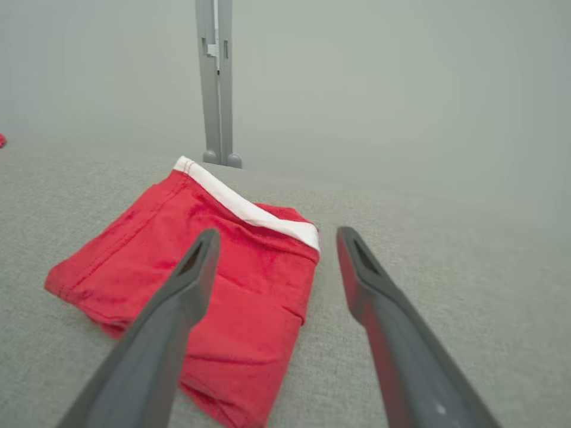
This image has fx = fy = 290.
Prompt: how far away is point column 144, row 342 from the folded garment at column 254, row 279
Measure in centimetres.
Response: 15.2 centimetres

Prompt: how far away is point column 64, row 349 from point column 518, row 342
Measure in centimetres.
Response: 33.0 centimetres

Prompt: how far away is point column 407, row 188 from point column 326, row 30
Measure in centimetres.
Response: 41.0 centimetres

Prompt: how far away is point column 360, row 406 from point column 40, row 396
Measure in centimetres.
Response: 19.2 centimetres

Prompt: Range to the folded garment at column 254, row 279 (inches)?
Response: 8.4 inches

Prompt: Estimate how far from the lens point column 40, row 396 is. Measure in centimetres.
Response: 15.9 centimetres

